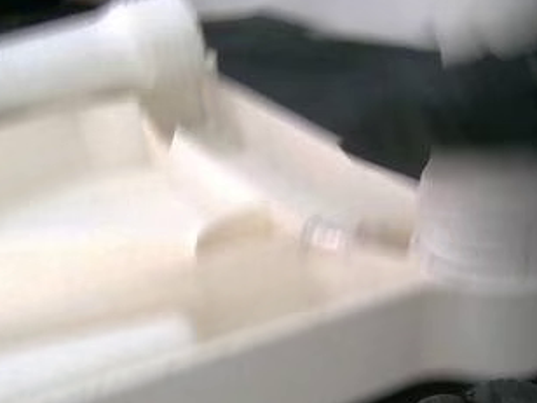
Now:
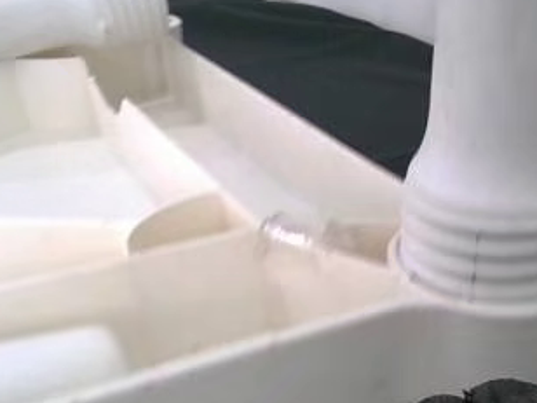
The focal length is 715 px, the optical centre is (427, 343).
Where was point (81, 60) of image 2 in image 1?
[134, 102]
